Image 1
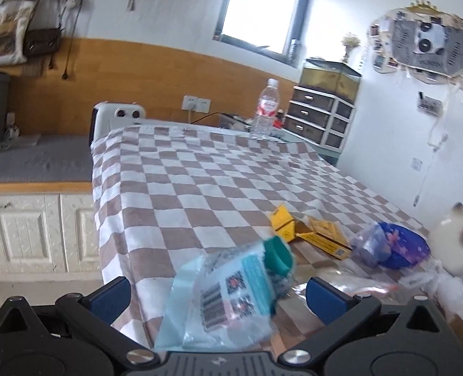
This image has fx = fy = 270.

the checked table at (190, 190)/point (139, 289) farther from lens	the checked table at (190, 190)
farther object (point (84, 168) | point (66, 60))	point (66, 60)
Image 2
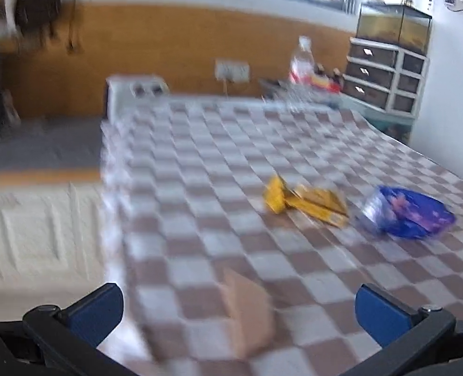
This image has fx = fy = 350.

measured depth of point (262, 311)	253 mm
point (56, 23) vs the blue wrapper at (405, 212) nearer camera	the blue wrapper at (405, 212)
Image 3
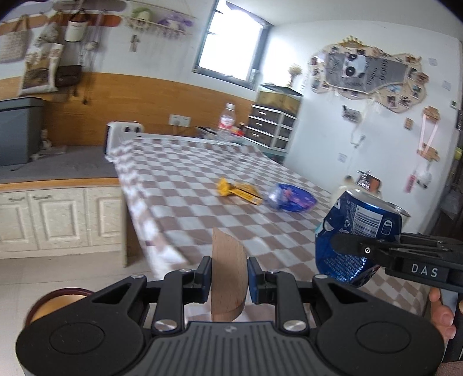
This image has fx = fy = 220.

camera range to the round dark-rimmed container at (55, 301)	334 mm
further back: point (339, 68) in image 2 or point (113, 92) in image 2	point (339, 68) in image 2
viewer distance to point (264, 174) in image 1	545 mm
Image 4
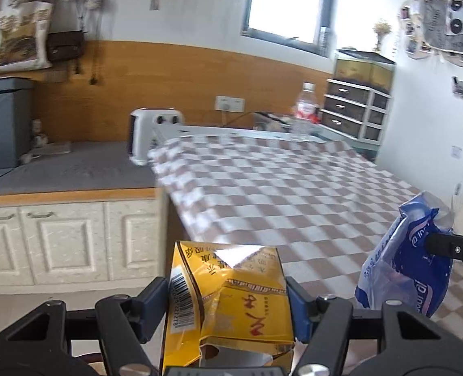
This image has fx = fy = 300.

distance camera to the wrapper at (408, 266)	222 mm
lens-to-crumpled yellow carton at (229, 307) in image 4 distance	109 mm
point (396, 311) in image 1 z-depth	76 mm
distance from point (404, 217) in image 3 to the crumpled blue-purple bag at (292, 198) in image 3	316 mm
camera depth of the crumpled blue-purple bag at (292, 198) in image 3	501 mm
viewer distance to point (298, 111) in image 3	1577 mm
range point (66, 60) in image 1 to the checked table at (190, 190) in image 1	1238 mm
